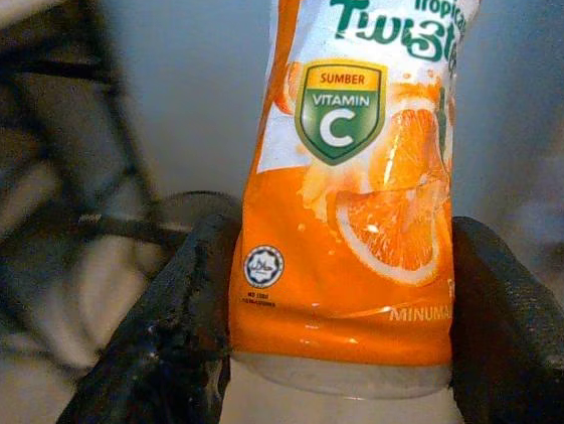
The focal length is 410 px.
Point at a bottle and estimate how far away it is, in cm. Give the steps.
Position in the image: (349, 166)
Edges: (251, 168), (450, 184)
Apparent size = sqrt((450 - 251)^2 + (184 - 168)^2) = 200 px
Real size: about 4.1 cm
Depth = focal length * real size / apparent size = 410 * 4.1 / 200 = 8.4 cm
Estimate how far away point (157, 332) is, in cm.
6.0
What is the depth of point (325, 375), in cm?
7.4
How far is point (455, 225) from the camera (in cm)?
8.7
